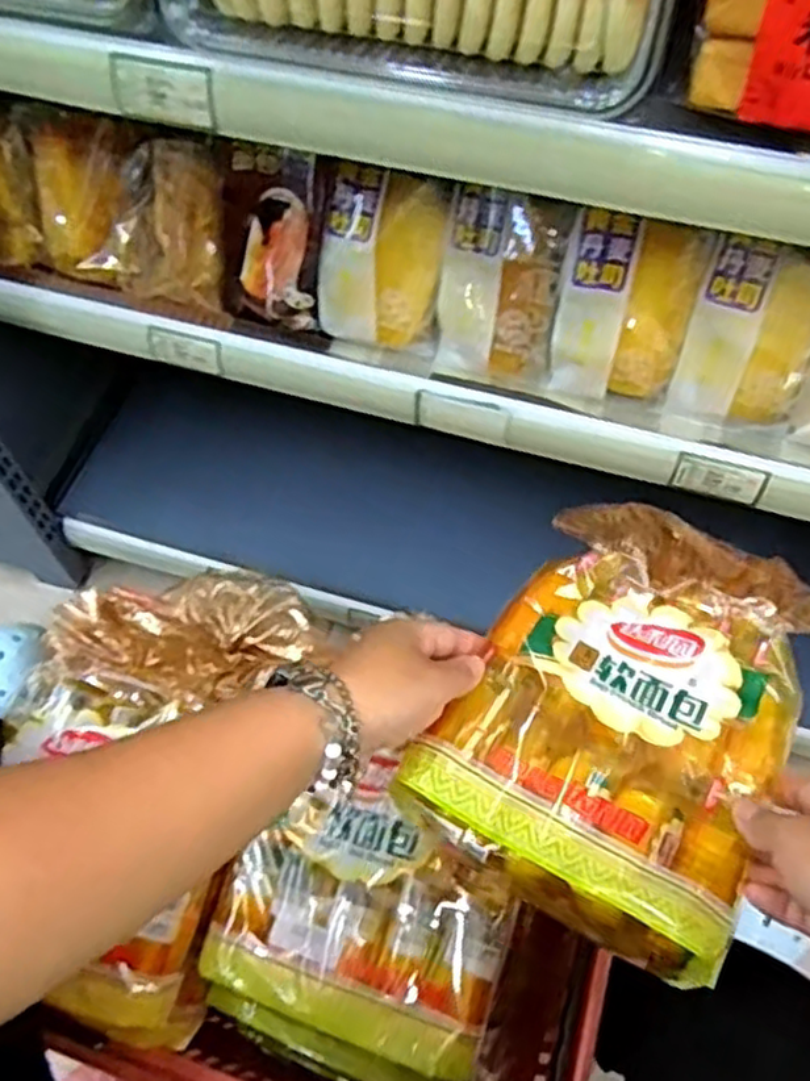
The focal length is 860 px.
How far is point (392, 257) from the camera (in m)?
0.599
